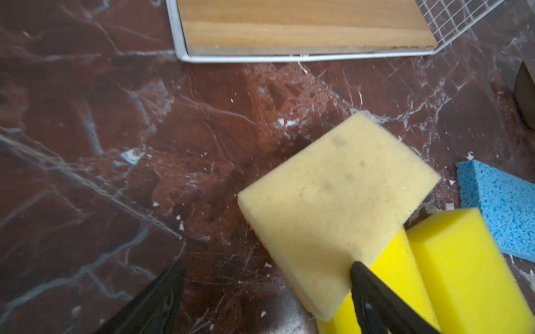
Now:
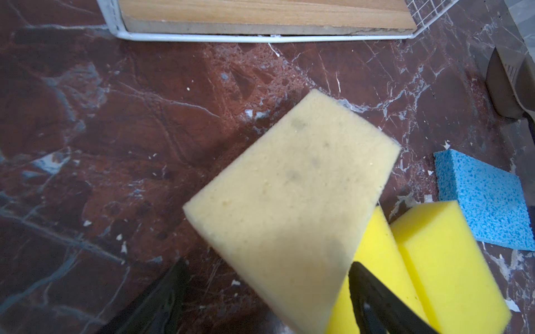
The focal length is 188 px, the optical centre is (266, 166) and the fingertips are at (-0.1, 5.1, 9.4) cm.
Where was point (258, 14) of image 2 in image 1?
[291, 38]
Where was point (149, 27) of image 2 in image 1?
[204, 52]
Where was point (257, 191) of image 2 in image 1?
[295, 193]
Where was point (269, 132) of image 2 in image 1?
[311, 145]
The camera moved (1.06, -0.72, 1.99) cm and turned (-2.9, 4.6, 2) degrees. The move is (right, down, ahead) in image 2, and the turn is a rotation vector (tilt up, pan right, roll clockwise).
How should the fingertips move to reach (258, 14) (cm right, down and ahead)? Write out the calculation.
Same point in image 1: (291, 38)
Lens distortion: small
Corrected for the turn = (291, 38) rotated by (2.9, -4.6, -2) degrees = (272, 24)
Shift in x = 272 - 258 = 14 px
Pixels from centre = 272 - 266 = 6 px
Depth = (focal length × move right - pixels from centre × move ahead) / shift = (188 × 1.06 - 6 × 1.99) / 14 = (199.28 - 11.94) / 14 = 187.34 / 14 = 13.4 cm
Right of the camera ≈ -0.6 cm
Down from the camera ≈ -10.1 cm
From the fingertips = (right, down, depth) - fingertips = (-0.6, -10.1, 13.4) - (-0.1, 5.1, 9.4) = (-0.5, -15.2, 4.0) cm
Between the fingers? no
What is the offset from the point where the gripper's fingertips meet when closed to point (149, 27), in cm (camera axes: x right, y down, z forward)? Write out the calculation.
Same point in image 1: (204, 52)
Lens distortion: small
Corrected for the turn = (204, 52) rotated by (2.9, -4.6, -2) degrees = (180, 37)
Shift in x = 180 - 149 = 31 px
Pixels from centre = 180 - 266 = -86 px
Depth = (focal length × move right - pixels from centre × move ahead) / shift = (188 × 1.06 - (-86) × 1.99) / 31 = (199.28 - (-171.14)) / 31 = 370.42 / 31 = 11.9 cm
Right of the camera ≈ -7.4 cm
Down from the camera ≈ -8.2 cm
From the fingertips = (right, down, depth) - fingertips = (-7.4, -8.2, 11.9) - (-0.1, 5.1, 9.4) = (-7.3, -13.3, 2.5) cm
Between the fingers? no
